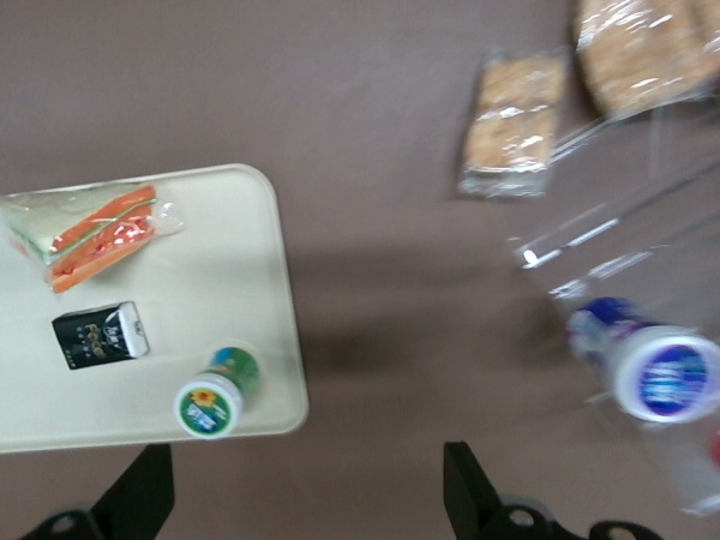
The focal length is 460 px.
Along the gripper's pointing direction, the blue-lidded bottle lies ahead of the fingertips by 0.108 m.
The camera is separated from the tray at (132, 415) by 0.487 m.
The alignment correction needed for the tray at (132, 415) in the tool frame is 0.213 m to the left and 0.123 m down.
